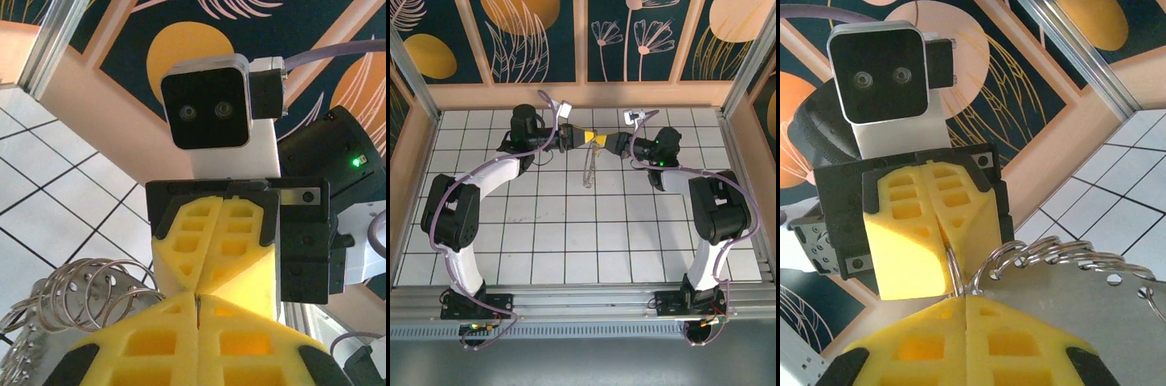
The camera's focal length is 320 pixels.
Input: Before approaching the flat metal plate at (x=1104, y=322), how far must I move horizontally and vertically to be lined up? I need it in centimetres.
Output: Shift 5.1 centimetres to the right and 1.9 centimetres down.
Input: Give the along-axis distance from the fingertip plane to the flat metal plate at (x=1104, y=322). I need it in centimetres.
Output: Still 1.4 centimetres.
